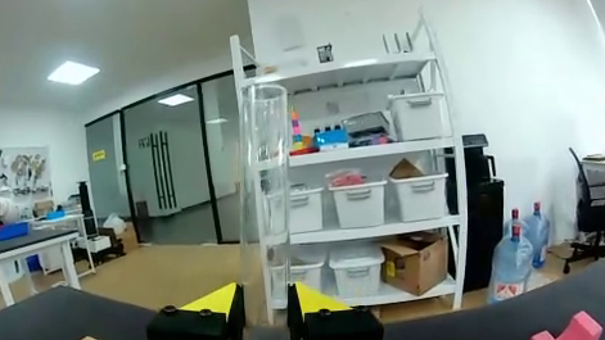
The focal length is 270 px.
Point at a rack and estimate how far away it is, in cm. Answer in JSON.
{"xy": [356, 73], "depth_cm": 148.0}
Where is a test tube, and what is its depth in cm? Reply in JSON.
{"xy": [263, 109], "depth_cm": 10.0}
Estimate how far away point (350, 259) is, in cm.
142.3
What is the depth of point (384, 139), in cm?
130.0
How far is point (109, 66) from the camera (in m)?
3.060
